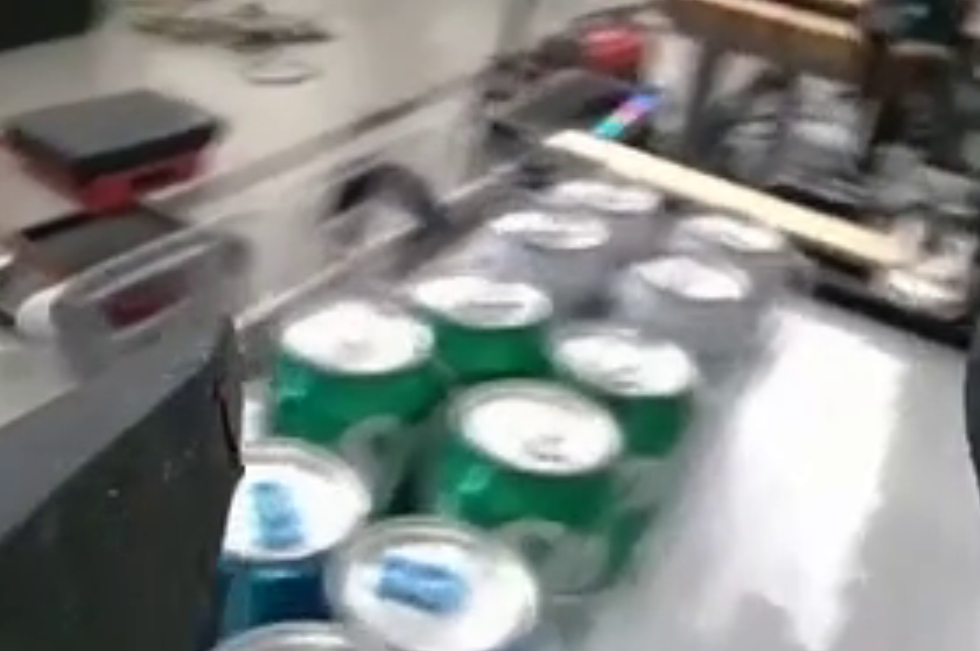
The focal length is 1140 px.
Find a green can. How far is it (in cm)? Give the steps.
Pixel: (533, 435)
Opposite edges: (432, 473), (609, 495)
Apparent span = sqrt((609 - 432)^2 + (495 - 473)^2) = 178 px
Physical span ≈ 6.1 cm
Distance from the camera = focal length * physical span / apparent span = 1140 * 6.1 / 178 = 39.1 cm
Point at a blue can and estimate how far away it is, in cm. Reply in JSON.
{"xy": [432, 589], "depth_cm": 29.6}
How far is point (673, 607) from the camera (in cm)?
50.5
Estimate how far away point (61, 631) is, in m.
0.073
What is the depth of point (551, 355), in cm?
45.0
